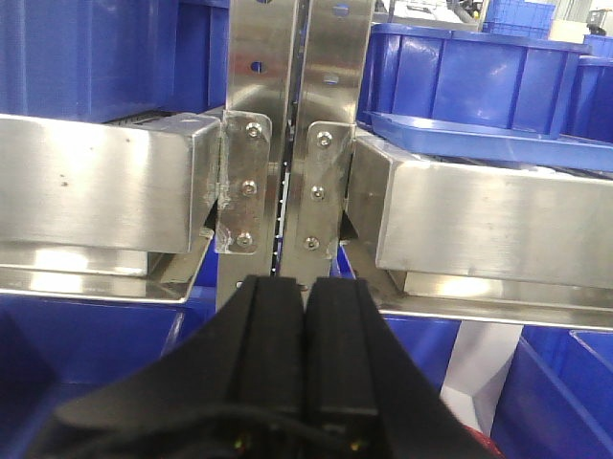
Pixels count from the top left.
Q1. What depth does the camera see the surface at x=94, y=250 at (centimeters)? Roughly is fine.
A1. About 28 centimeters.

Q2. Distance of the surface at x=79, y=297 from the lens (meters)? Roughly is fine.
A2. Estimated at 0.28 meters.

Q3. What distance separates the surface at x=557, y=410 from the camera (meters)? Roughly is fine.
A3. Estimated at 0.77 meters.

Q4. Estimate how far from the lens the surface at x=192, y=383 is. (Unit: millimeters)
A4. I'd estimate 70 millimeters.

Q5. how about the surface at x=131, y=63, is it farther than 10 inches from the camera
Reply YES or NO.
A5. YES

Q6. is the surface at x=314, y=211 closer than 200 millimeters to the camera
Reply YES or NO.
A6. NO

